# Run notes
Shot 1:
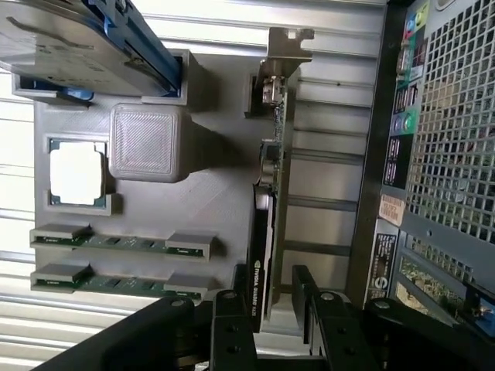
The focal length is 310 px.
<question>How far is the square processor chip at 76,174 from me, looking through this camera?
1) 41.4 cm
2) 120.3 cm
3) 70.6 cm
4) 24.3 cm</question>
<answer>4) 24.3 cm</answer>
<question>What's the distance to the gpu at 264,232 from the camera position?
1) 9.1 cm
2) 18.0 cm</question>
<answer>2) 18.0 cm</answer>
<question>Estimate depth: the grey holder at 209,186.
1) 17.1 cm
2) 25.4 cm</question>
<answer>2) 25.4 cm</answer>
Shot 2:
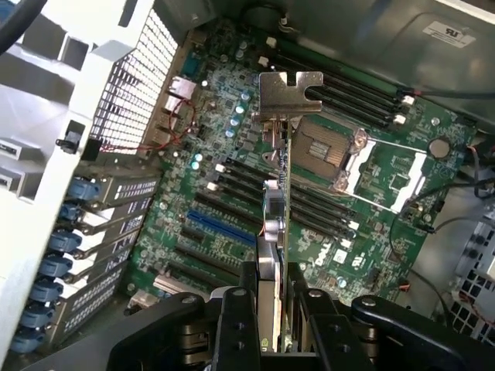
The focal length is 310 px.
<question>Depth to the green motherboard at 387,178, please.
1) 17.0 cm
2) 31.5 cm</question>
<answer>2) 31.5 cm</answer>
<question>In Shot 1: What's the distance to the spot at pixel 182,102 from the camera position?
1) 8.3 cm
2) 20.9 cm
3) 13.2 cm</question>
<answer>2) 20.9 cm</answer>
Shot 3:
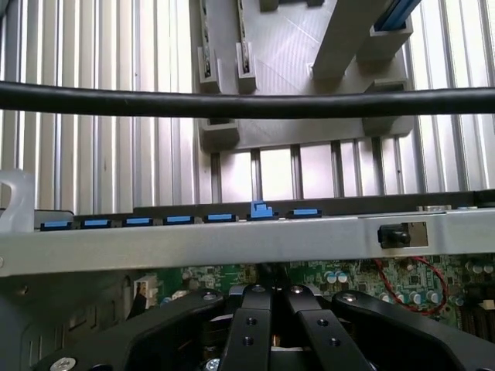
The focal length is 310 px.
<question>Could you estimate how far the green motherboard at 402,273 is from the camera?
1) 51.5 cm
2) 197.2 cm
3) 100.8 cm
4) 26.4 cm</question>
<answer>4) 26.4 cm</answer>
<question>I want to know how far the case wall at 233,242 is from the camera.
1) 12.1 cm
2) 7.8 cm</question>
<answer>1) 12.1 cm</answer>
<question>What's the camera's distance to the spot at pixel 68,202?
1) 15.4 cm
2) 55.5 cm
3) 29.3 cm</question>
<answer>3) 29.3 cm</answer>
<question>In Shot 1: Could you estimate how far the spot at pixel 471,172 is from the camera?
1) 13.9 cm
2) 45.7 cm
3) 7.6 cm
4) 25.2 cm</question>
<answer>1) 13.9 cm</answer>
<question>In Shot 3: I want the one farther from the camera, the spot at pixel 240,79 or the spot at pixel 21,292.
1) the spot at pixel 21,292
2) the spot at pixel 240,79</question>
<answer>2) the spot at pixel 240,79</answer>
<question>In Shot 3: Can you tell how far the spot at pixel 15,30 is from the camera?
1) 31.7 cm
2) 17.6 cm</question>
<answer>1) 31.7 cm</answer>
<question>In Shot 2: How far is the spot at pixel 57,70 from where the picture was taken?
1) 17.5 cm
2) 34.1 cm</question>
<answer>2) 34.1 cm</answer>
